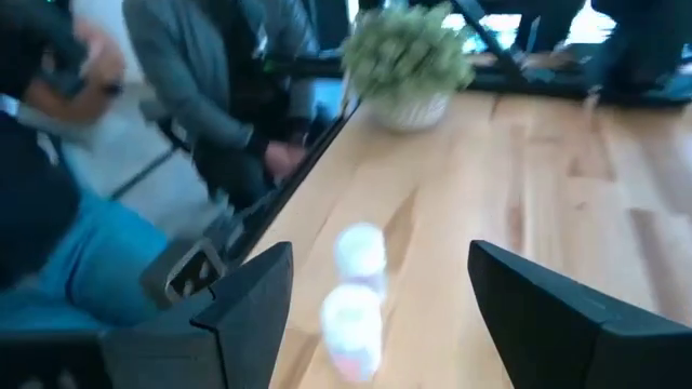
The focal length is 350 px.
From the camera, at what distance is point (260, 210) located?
358mm

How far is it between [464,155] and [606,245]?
0.547ft

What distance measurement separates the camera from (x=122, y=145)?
7.333 feet

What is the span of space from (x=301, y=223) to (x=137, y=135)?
2.439 metres

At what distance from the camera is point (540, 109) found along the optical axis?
0.472 metres

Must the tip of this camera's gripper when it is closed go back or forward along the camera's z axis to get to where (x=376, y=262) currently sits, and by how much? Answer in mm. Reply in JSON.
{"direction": "forward", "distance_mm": 124}

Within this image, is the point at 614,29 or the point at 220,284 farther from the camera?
the point at 614,29

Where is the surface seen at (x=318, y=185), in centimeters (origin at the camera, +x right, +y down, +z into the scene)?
(-3.8, -1.0, 38.3)

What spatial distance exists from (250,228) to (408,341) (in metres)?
0.181

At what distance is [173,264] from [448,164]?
289mm

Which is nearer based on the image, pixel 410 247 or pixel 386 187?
pixel 410 247

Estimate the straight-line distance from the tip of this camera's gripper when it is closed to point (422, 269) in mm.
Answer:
190

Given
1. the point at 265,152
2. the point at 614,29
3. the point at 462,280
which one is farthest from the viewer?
the point at 265,152

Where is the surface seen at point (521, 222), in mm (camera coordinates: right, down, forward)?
(154, 25, 319)

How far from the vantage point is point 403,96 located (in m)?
0.383

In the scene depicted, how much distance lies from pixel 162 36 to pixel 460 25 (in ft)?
2.000

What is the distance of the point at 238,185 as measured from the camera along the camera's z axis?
0.964 meters

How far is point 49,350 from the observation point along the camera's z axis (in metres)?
0.034

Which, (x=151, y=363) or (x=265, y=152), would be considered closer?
(x=151, y=363)

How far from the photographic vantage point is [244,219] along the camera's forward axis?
0.335 meters

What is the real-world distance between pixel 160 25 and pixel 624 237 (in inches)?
32.41

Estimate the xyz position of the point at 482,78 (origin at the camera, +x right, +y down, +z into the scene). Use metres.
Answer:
(0.193, -0.174, 0.521)

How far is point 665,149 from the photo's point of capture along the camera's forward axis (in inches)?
15.07

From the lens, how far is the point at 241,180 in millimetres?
962

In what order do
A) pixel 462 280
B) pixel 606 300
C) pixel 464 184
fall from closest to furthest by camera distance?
pixel 606 300, pixel 462 280, pixel 464 184

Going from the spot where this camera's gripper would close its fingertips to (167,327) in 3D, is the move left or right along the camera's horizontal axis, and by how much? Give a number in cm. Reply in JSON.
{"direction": "left", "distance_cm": 4.1}

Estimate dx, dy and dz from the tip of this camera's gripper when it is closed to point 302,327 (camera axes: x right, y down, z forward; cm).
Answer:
(-4.8, 7.9, 14.7)
